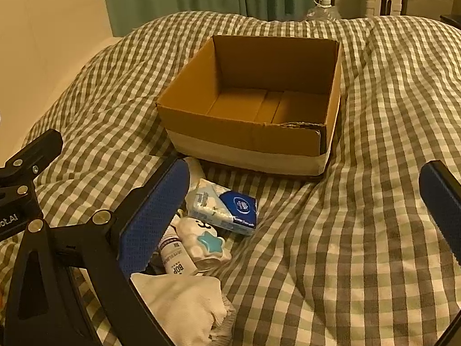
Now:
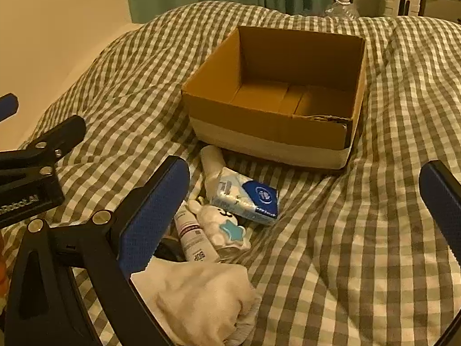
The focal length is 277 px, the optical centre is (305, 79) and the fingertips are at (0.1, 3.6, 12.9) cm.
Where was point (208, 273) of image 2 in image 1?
[180, 287]
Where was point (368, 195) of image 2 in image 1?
[345, 201]
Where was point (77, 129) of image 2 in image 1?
[52, 145]
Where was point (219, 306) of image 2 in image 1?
[191, 319]
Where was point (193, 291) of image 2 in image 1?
[165, 305]
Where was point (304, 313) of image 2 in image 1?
[280, 324]
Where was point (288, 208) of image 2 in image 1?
[267, 216]
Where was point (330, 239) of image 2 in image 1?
[305, 248]
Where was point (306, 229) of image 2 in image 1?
[283, 238]
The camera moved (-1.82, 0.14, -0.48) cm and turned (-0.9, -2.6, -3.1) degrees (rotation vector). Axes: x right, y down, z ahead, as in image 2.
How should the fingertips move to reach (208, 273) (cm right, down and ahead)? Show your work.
Match in image 1: (180, 287)
Lens distortion: too large to triangulate
Estimated depth ≈ 13.7 cm
Right of the camera ≈ -6.2 cm
Down from the camera ≈ 12.4 cm
Offset = (right, down, depth) - fingertips = (-6.2, 12.4, 13.7) - (0.1, 3.6, 12.9) = (-6.3, 8.8, 0.8) cm
Would the fingertips close on that exact spot? no
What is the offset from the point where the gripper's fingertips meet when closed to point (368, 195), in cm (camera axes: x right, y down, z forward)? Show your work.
Match in image 1: (345, 201)
Lens distortion: too large to triangulate
Estimated depth ≈ 24.4 cm
Right of the camera ≈ 6.1 cm
Down from the camera ≈ 11.1 cm
Offset = (right, down, depth) - fingertips = (6.1, 11.1, 24.4) - (0.1, 3.6, 12.9) = (6.0, 7.5, 11.5) cm
Would the fingertips close on that exact spot? no
